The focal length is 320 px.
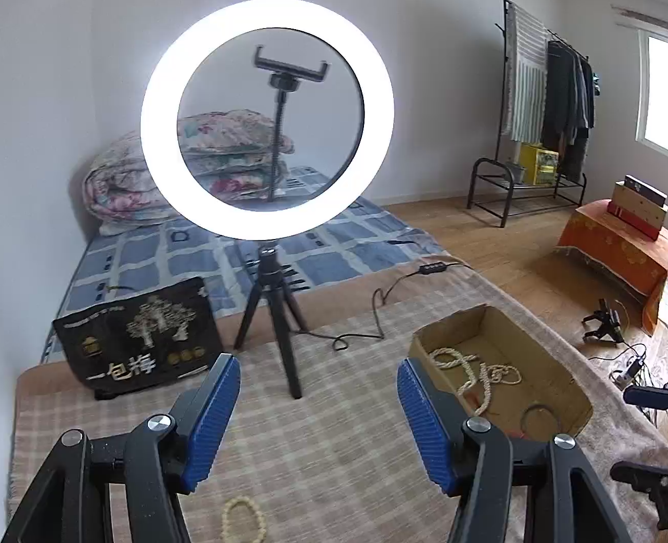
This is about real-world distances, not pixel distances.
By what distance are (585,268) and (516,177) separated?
30.10 inches

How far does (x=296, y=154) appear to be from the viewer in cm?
154.6

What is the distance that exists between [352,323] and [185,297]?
0.277 meters

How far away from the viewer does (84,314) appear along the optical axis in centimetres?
31.2

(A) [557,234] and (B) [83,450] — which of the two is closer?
(B) [83,450]

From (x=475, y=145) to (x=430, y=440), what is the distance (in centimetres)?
240.2

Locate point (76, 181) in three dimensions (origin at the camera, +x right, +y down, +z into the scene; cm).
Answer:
(-86.6, -31.7, 77.2)

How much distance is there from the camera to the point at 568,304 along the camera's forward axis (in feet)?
3.638

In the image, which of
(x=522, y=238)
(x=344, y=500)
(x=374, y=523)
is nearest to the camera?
(x=374, y=523)

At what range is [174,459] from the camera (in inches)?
2.40

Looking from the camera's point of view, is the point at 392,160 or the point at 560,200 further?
the point at 560,200

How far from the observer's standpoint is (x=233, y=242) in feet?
2.696

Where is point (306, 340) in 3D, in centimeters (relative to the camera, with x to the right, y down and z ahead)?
(-4.4, 11.0, 49.5)

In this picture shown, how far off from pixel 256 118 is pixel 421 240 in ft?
2.170

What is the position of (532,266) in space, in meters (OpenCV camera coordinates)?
(1.008, -0.033, 1.373)

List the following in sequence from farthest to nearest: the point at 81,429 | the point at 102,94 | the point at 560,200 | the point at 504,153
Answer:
1. the point at 560,200
2. the point at 504,153
3. the point at 102,94
4. the point at 81,429

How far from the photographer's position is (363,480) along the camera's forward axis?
30.0 centimetres

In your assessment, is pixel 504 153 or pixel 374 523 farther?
pixel 504 153

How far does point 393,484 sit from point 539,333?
0.392m

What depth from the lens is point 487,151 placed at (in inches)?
82.40

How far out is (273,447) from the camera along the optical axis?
0.335 metres

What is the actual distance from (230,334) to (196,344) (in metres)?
0.098

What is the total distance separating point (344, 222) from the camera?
37.51 inches
